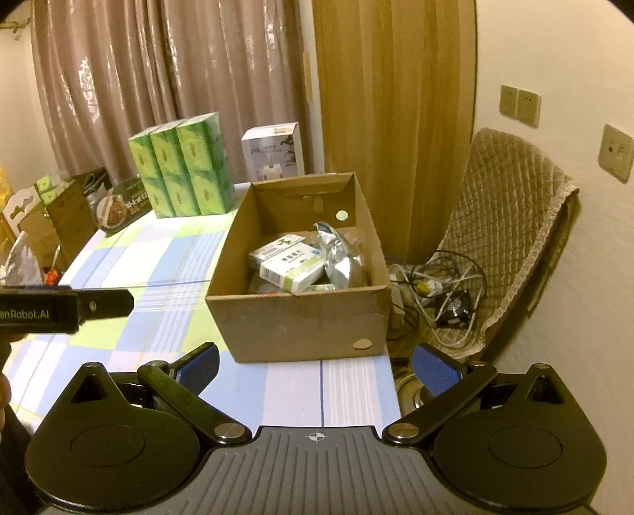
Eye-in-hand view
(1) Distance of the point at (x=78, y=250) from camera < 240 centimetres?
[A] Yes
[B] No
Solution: A
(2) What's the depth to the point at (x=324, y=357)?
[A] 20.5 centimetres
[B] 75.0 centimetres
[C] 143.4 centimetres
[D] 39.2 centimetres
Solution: D
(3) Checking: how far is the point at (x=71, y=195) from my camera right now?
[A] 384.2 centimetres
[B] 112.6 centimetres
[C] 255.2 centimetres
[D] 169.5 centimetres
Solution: B
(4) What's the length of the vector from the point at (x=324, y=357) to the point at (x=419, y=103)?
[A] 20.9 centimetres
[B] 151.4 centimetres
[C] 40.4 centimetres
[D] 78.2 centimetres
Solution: D
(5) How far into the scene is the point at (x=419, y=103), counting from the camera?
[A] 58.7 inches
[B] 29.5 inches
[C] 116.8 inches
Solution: B
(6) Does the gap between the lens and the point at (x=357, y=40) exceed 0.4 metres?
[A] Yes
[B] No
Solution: A
